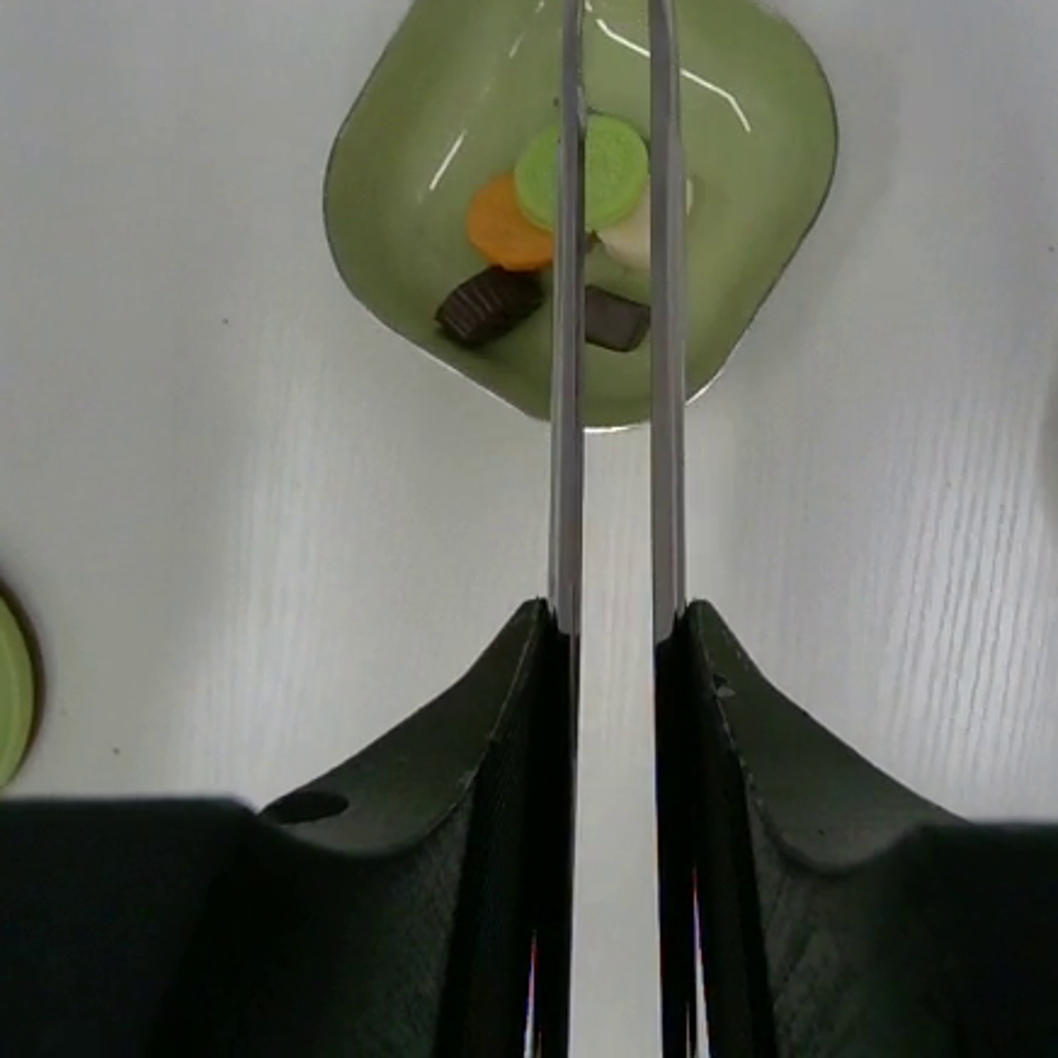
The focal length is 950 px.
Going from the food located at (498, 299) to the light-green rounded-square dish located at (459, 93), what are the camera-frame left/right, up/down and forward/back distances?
0.015 m to the left, then 0.072 m up, then 0.012 m forward
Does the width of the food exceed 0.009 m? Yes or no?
yes
